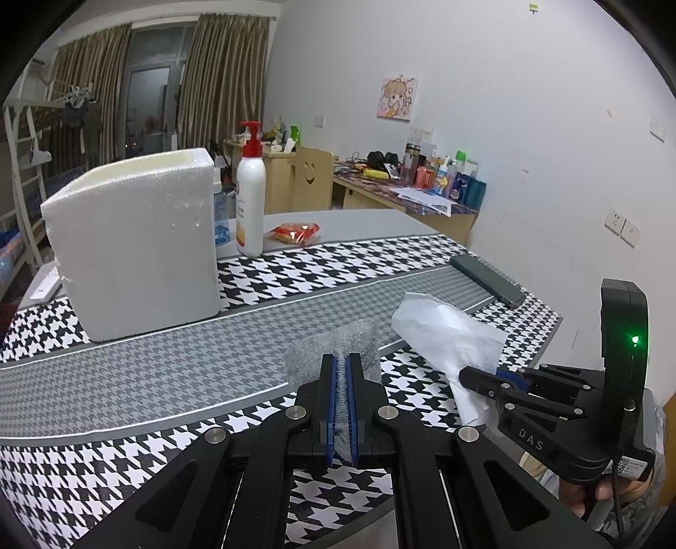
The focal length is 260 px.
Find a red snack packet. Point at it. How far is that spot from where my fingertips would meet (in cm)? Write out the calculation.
Where the fingertips would meet: pixel (339, 361), depth: about 13.1 cm
Red snack packet: pixel (296, 231), depth: about 42.3 cm
Forward = object depth - fingertip depth = 42.3 - 13.1 = 29.2 cm
Right of the fingertips: about -7.2 cm
Down from the fingertips: about -13.9 cm
Distance = sqrt(forward^2 + right^2 + down^2) = sqrt(29.2^2 + (-7.2)^2 + (-13.9)^2) = 33.1 cm
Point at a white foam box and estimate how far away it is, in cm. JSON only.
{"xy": [130, 240], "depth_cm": 16.3}
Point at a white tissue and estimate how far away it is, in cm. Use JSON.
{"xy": [448, 333], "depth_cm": 21.9}
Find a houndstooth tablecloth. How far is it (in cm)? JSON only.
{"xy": [126, 376], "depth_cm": 17.2}
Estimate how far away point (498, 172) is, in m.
0.966
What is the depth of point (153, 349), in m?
0.206
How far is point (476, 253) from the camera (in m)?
1.186
